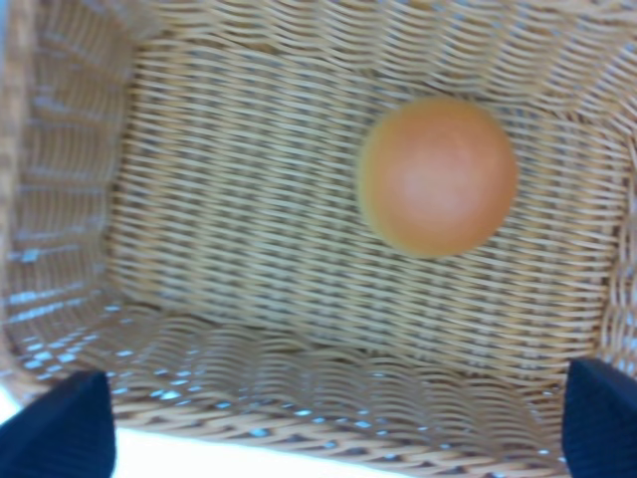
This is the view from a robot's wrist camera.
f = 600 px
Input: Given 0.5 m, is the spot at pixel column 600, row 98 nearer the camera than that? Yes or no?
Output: Yes.
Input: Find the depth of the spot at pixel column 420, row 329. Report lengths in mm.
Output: 278
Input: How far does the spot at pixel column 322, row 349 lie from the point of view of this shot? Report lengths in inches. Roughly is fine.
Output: 11
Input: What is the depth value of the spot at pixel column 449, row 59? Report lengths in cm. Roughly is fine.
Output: 26
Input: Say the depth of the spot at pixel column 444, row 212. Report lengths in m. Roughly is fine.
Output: 0.23
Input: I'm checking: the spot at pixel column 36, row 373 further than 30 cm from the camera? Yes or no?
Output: No.
